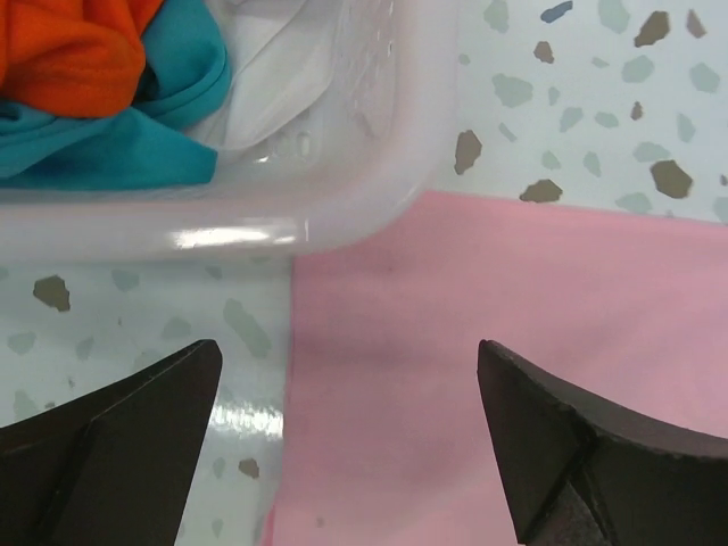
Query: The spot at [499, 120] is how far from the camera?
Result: 20.5 centimetres
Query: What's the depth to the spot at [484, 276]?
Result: 20.6 centimetres
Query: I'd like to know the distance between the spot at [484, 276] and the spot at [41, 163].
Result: 18.3 centimetres
